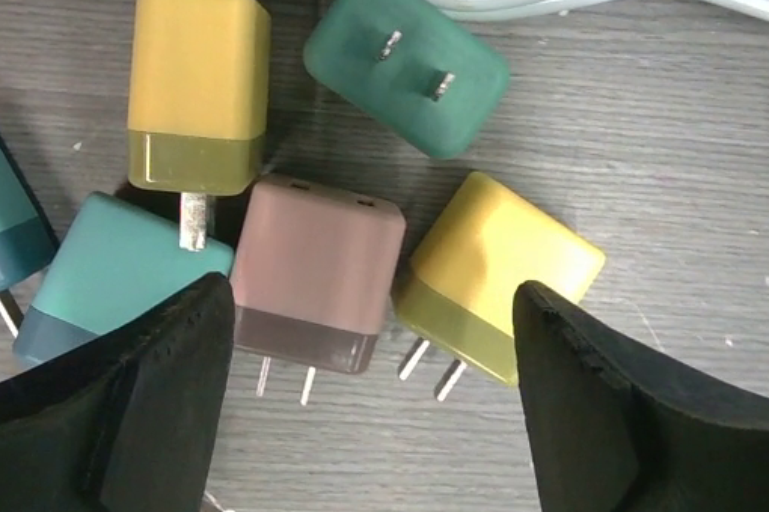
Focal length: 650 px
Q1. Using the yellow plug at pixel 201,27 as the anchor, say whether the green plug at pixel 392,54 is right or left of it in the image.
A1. right

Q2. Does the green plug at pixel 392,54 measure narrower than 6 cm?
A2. yes

